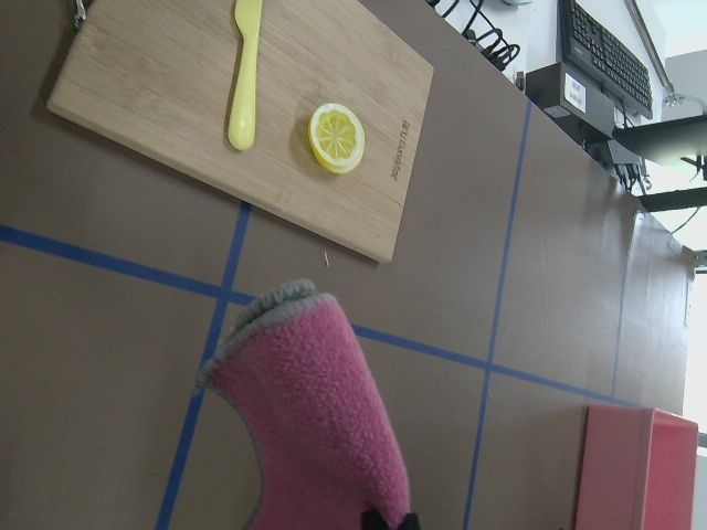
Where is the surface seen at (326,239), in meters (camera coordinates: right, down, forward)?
(-0.027, -0.028, 0.499)

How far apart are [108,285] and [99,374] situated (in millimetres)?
63

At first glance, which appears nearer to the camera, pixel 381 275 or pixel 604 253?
pixel 381 275

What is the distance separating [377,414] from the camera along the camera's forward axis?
0.604ft

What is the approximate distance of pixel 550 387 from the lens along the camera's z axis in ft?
2.54

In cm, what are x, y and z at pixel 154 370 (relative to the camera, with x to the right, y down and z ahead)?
(-15.0, 7.7, 38.6)

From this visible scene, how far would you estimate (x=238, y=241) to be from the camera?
43.6cm

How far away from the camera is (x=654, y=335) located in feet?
3.48

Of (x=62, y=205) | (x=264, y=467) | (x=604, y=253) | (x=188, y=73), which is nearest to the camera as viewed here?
(x=264, y=467)

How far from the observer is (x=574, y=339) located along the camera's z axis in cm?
83.0

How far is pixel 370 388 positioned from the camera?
18.8 centimetres

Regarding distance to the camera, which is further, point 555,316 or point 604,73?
point 604,73

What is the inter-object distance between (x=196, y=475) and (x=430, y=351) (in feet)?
0.96

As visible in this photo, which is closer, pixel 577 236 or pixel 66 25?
pixel 66 25

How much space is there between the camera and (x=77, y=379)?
352 millimetres

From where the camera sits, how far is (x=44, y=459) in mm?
337

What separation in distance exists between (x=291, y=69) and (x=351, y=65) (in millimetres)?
76

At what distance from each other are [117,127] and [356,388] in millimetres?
280

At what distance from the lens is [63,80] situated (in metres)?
0.34

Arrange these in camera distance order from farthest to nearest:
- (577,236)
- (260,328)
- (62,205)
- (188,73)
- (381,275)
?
(577,236) > (381,275) > (188,73) > (62,205) > (260,328)

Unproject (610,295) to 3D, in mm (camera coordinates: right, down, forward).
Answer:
(461, 49, 924)

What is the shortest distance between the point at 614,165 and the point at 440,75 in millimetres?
637

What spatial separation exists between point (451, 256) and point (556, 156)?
0.31 metres
